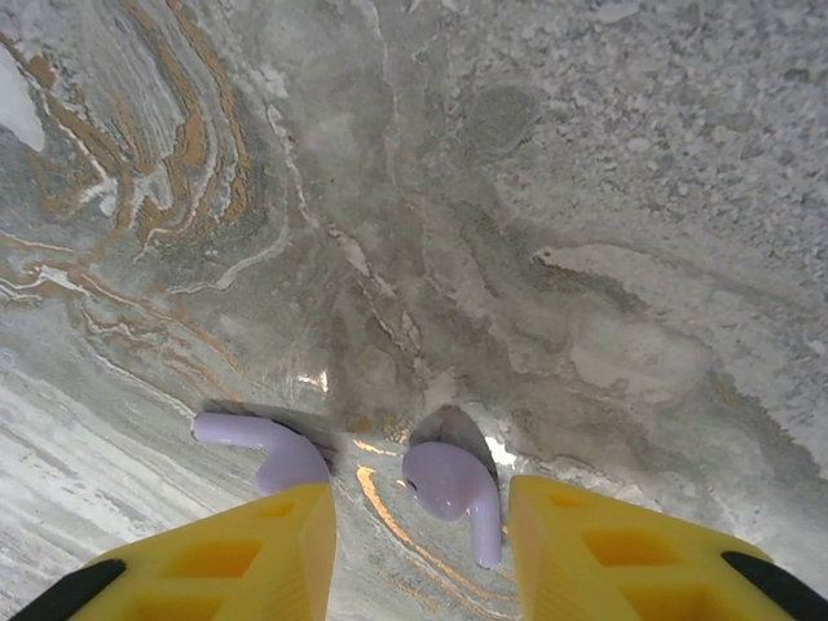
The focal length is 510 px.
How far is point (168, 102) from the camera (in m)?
0.093
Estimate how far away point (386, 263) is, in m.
0.096
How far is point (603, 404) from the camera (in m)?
0.098
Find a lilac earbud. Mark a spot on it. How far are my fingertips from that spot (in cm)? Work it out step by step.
Where the fingertips would meet: at (421, 502), depth ≈ 9.3 cm
Lilac earbud: at (446, 479), depth ≈ 10.3 cm
Ahead = object depth - fingertip depth = 10.3 - 9.3 = 1.0 cm
Right of the fingertips ≈ 0.5 cm
Down from the fingertips ≈ -0.1 cm
Straight-line distance = √(ahead² + right² + down²) = √(1.0² + 0.5² + (-0.1)²) = 1.1 cm
